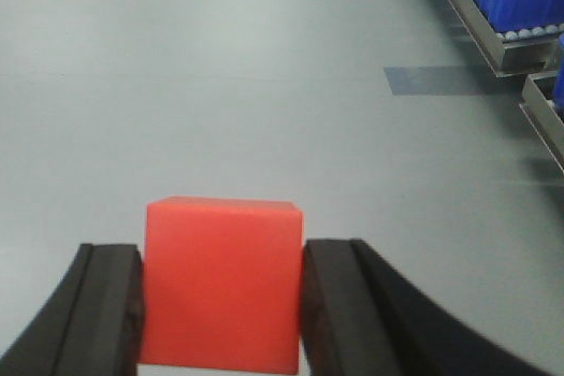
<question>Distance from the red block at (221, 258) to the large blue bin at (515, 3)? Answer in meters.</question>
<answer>1.764 m.</answer>
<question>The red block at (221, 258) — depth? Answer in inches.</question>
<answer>4.4 in.</answer>
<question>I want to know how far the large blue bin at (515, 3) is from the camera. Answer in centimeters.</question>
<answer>158.5 cm.</answer>
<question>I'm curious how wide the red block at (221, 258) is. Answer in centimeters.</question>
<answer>3.2 cm.</answer>
